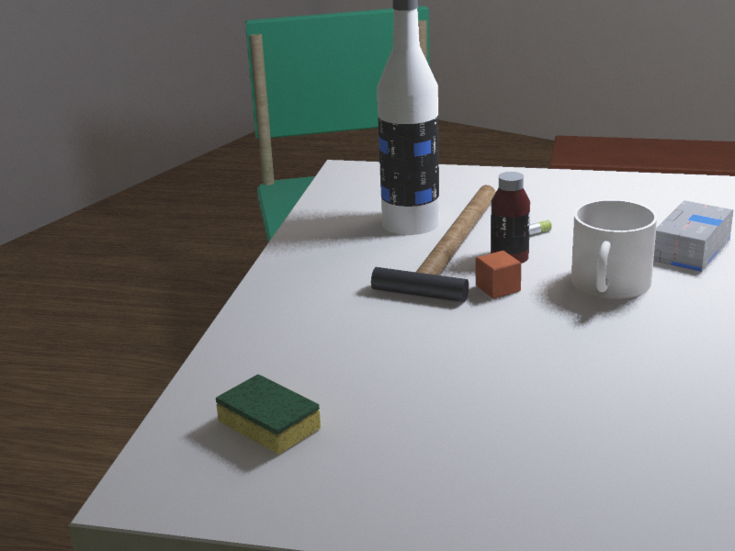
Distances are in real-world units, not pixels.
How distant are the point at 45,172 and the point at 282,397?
275.3 cm

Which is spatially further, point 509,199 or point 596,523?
point 509,199

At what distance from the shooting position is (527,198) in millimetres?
1296

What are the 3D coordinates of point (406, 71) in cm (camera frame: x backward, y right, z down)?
(-132.3, 4.7, -24.8)

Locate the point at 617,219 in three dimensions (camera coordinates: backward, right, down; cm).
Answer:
(-128.1, 29.4, -6.6)

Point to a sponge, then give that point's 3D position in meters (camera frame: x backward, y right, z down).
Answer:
(268, 413), at (-1.001, -0.091, 0.127)

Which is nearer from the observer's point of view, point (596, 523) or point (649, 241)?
point (596, 523)

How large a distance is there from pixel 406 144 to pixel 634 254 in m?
0.32

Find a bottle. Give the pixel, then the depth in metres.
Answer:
[408, 131], 1.345 metres

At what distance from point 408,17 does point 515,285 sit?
13.66 inches

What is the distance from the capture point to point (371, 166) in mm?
1634

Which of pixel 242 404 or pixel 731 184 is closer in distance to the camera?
pixel 242 404

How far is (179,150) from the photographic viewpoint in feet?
13.29

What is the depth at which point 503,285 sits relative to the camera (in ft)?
4.07

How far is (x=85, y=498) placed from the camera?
2296mm

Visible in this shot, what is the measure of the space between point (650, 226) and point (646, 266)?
0.161 ft

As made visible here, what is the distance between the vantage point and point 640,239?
1.20 meters

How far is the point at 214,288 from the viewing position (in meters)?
3.14

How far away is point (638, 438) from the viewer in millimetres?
990
